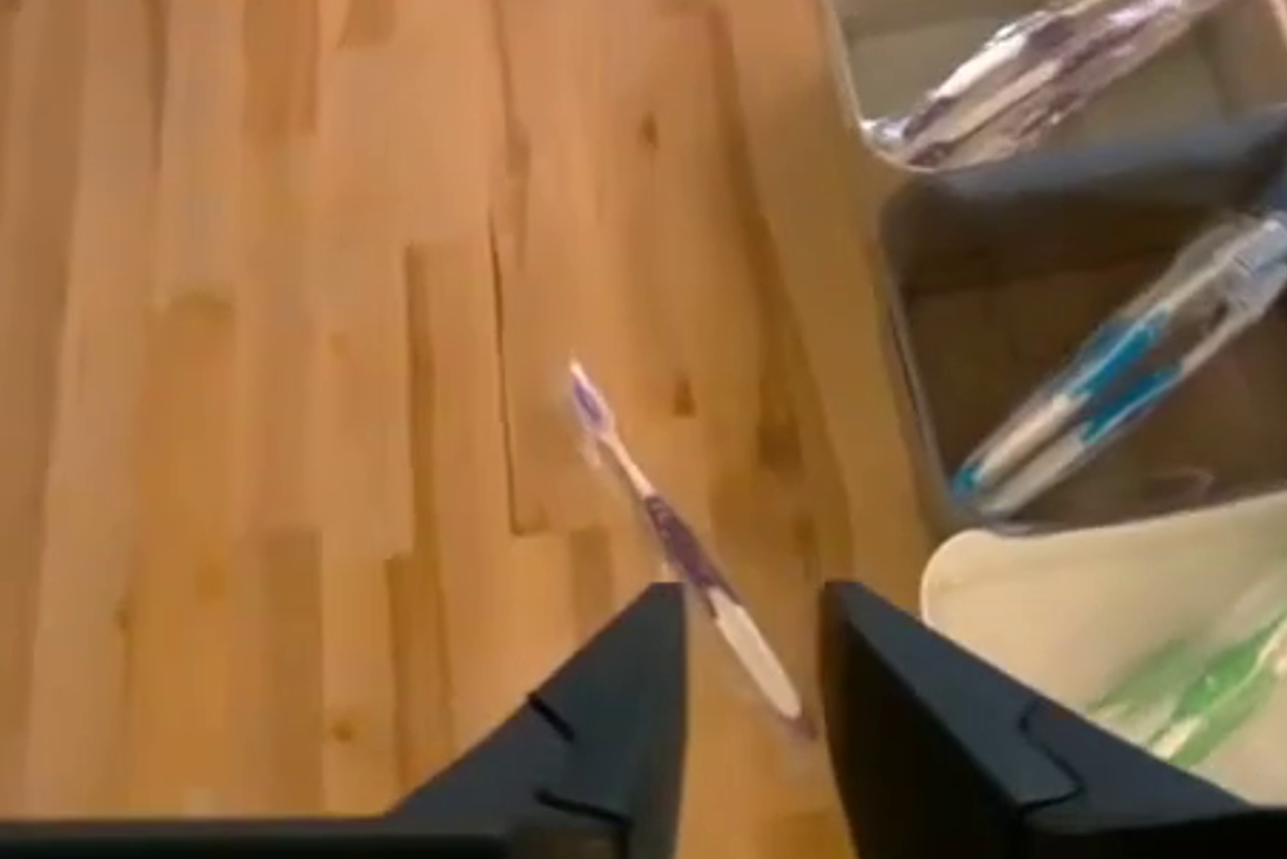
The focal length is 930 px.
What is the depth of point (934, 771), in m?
0.073
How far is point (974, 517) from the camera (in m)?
0.359
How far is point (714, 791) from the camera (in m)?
0.369
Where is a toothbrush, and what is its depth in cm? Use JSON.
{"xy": [717, 592], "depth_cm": 39.1}
